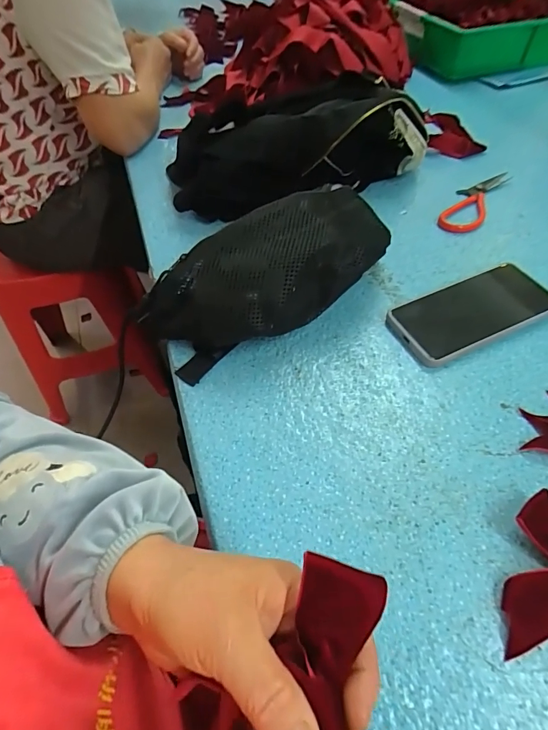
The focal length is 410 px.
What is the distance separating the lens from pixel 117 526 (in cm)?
22.3

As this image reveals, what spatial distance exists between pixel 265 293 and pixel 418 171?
1.248 ft

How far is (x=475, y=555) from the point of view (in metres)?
0.287

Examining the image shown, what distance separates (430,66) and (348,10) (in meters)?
0.253

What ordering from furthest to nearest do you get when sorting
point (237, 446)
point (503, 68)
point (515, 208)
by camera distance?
point (503, 68)
point (515, 208)
point (237, 446)

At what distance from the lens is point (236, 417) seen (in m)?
0.362

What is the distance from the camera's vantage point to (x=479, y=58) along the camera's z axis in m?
0.745

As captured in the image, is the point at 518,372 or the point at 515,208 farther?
the point at 515,208

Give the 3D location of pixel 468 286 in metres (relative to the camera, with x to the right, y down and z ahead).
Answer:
(0.202, -0.081, 0.427)

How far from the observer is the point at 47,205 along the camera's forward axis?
72.2 centimetres

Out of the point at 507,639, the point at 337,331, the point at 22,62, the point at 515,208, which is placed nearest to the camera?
the point at 507,639

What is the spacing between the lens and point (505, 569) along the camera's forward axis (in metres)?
0.281

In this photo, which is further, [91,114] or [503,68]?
[503,68]

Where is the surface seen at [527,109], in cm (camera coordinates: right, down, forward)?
(45.1, -45.4, 73.1)

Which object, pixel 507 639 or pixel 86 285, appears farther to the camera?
pixel 86 285

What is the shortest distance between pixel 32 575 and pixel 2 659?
2.21 inches

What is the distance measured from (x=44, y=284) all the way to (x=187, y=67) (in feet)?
1.674

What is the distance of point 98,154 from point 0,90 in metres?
0.163

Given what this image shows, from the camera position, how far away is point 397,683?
0.247 metres

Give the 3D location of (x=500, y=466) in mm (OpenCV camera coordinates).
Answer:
(179, 81, 325)

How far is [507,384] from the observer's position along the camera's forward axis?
37.0cm

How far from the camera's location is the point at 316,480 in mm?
325

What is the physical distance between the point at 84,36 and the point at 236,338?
472mm
